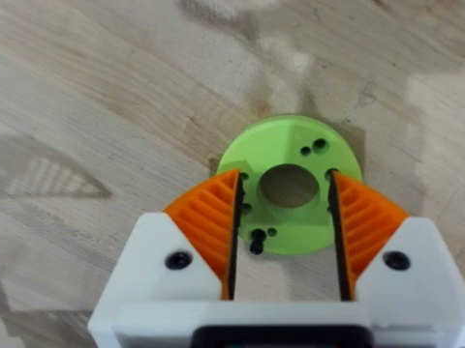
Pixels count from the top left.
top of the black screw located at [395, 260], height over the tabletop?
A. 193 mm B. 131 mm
B

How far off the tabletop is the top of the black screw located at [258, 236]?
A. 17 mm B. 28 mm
B

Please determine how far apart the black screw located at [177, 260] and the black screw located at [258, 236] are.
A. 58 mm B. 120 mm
B

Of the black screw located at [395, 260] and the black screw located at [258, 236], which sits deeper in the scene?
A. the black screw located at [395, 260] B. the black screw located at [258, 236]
B

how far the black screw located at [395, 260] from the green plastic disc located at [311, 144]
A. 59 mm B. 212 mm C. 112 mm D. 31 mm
C

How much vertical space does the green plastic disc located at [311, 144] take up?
20 mm

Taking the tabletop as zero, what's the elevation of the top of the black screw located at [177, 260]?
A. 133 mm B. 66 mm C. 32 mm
A

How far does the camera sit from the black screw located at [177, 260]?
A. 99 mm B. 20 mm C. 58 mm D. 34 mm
A

